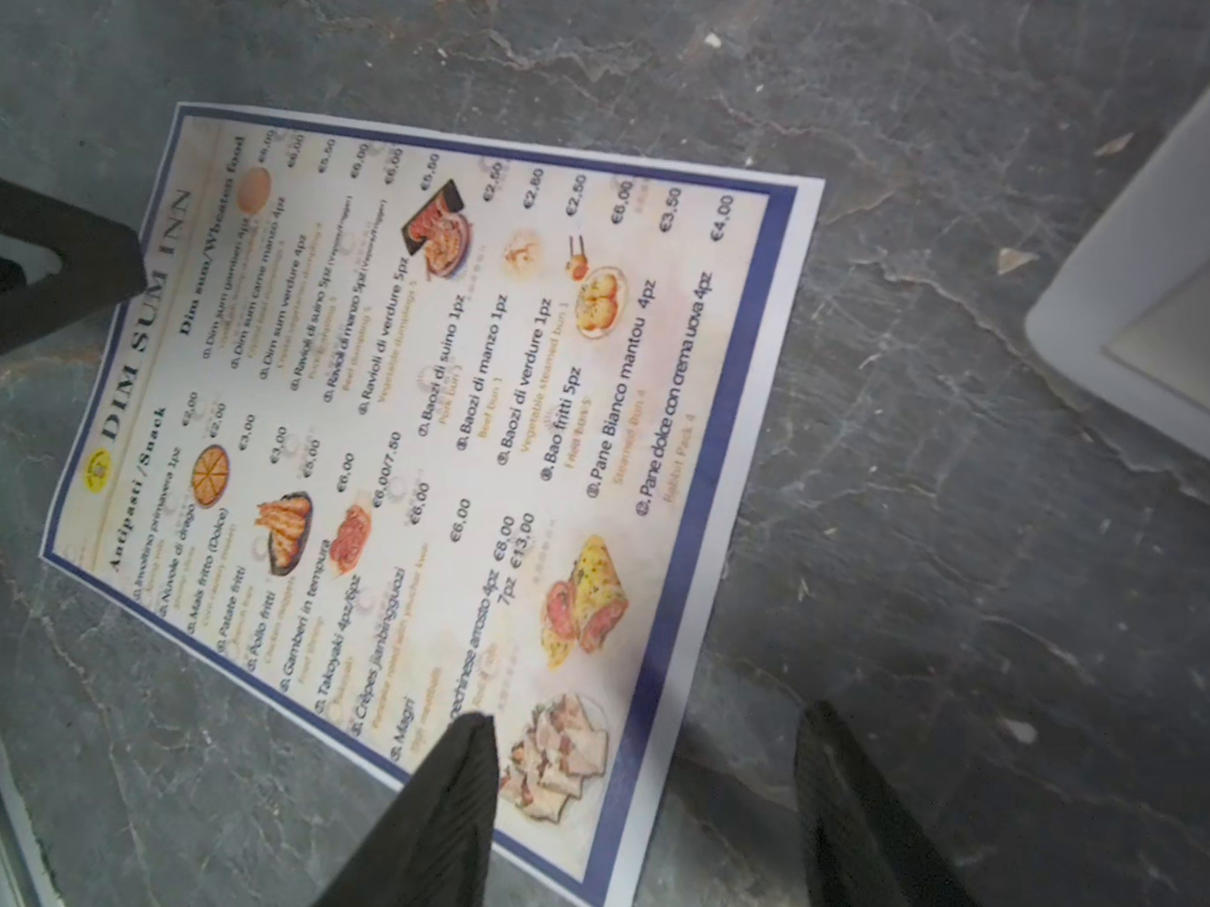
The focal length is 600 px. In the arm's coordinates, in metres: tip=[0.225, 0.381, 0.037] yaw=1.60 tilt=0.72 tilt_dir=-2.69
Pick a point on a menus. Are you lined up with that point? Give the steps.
Menus: pixel (406, 472)
Where the gripper would land if lowered straight down: (683, 718)
Offset right in the picture ≈ -0.071 m
Offset up in the picture ≈ 0.047 m
Picture right, in the arm's axes = (cos(yaw), sin(yaw)) = (cos(1.60), sin(1.60)) = (-0.029, 1.000)
Picture up, in the arm's axes = (-sin(yaw), cos(yaw)) = (-1.000, -0.029)
Move = offset right · picture right + offset up · picture up = -0.071 · (-0.029, 1.000) + 0.047 · (-1.000, -0.029) = (-0.045, -0.072) m
Target = tip + move = (0.225, 0.381) + (-0.045, -0.072) = (0.180, 0.309) m
Length of the move = √((-0.045)² + (-0.072)²) = 0.085 m
Lined up (within 0.02 m)? 0.085 ≥ 0.02, so no
